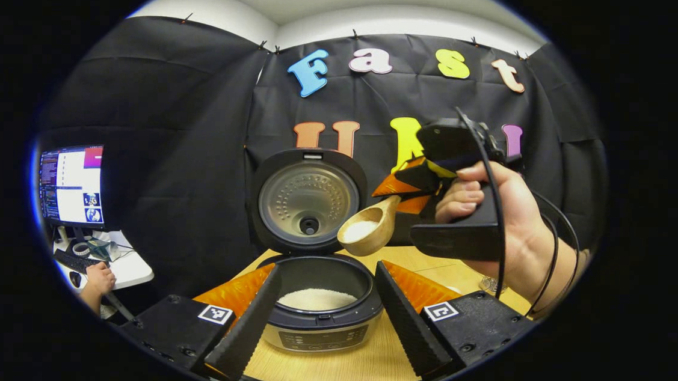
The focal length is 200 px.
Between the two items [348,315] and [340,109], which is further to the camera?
[340,109]

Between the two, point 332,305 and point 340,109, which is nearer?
point 332,305

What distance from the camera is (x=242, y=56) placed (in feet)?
2.334

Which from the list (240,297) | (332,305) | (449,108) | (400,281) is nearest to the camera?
(240,297)

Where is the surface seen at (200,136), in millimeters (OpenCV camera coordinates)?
(-609, -271, 649)

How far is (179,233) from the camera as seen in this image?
1.923 feet

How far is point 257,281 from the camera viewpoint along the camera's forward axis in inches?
4.29

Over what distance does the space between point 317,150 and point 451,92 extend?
0.788 meters

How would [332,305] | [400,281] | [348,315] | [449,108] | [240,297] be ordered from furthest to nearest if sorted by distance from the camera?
1. [449,108]
2. [332,305]
3. [348,315]
4. [400,281]
5. [240,297]

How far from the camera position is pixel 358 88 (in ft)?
2.576

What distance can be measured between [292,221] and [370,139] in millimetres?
586

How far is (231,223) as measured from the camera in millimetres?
819

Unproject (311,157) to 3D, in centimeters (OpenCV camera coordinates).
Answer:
(-4.3, -5.9, 29.2)

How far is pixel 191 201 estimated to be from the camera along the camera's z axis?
2.100ft

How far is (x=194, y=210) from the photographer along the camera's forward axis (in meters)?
0.651

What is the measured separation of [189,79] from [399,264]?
1.233 metres

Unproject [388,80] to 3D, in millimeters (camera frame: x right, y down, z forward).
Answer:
(239, -581, 733)

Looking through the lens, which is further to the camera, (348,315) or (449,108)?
(449,108)

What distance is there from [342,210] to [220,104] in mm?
840

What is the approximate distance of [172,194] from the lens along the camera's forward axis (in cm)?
56.6

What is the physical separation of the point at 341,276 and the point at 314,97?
0.873m

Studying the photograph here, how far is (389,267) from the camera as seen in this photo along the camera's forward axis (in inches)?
5.15

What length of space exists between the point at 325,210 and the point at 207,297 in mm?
288
